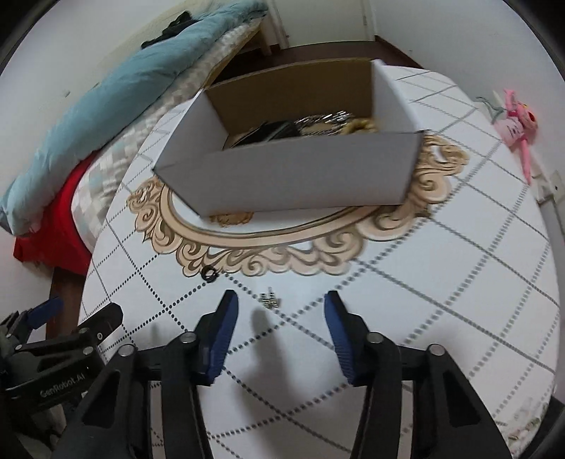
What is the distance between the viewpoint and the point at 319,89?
0.168m

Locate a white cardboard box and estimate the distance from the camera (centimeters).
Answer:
(300, 170), 12.3 centimeters

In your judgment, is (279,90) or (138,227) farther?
(138,227)

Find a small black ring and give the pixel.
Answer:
[209, 273]

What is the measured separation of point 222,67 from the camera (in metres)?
0.652

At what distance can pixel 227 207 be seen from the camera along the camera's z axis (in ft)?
0.558

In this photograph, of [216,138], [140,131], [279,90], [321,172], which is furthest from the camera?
[140,131]

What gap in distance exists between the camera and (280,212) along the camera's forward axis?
167mm

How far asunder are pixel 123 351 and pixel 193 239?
4.97 inches

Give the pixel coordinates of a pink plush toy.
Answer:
[516,120]

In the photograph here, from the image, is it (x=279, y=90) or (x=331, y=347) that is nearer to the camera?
(x=331, y=347)

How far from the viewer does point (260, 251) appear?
157 mm

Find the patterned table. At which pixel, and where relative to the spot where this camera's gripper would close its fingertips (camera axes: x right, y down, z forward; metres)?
(424, 282), offset (0.092, -0.009, -0.012)

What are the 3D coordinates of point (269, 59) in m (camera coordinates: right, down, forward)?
(-0.097, -1.547, 1.385)

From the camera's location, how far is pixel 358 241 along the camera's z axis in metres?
0.141

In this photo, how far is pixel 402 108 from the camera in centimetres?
10.1

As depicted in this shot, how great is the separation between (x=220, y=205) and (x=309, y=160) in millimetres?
84

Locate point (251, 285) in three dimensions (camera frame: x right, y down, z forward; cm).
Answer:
(-2.0, 3.2, 14.8)

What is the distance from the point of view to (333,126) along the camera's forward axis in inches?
7.37

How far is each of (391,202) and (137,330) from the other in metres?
0.240

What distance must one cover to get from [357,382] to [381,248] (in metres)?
0.095
